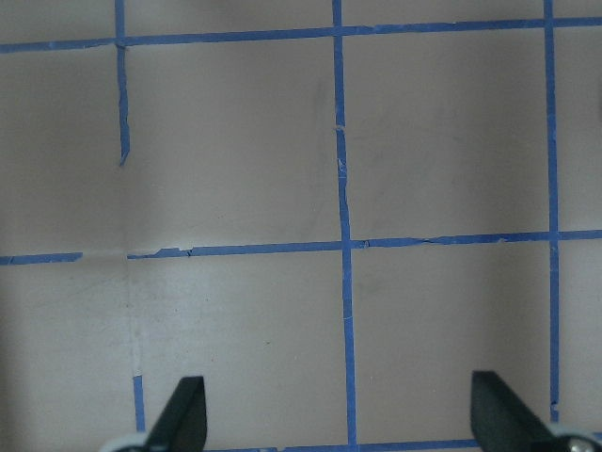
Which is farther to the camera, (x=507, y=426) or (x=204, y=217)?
(x=204, y=217)

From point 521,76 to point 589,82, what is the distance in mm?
78

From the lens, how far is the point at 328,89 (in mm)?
487

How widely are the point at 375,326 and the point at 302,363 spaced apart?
95mm

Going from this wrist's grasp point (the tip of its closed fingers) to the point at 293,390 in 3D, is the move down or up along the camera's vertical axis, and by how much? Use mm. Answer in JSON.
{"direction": "down", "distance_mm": 134}

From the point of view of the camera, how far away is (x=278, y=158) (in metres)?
0.491

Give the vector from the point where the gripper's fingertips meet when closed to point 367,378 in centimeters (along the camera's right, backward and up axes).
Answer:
(6.0, -34.4, -11.9)

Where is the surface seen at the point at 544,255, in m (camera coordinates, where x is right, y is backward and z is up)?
(0.272, -0.497, -0.037)

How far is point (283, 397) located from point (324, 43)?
0.406 metres

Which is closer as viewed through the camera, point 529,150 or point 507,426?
point 507,426

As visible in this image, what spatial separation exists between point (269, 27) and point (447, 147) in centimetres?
24.0

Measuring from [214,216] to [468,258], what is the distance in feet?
0.963

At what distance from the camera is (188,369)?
50.3 centimetres

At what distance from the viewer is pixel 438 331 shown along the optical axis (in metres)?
0.501

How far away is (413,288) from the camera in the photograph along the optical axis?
1.635 feet

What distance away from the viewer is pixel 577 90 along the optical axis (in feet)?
1.600

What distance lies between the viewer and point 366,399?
1.656ft

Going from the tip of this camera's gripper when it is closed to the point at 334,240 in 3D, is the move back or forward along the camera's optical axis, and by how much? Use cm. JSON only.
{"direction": "forward", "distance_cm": 33.6}

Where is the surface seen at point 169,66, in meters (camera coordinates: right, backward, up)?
(-0.153, -0.486, 0.175)

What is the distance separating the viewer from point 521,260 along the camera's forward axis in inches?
19.57

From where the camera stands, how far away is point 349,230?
0.495 meters

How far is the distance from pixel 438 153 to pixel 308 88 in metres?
0.164

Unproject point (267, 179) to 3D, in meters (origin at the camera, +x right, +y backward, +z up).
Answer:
(-0.044, -0.492, 0.049)

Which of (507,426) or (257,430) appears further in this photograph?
(257,430)

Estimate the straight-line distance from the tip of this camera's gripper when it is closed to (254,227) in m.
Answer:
0.347
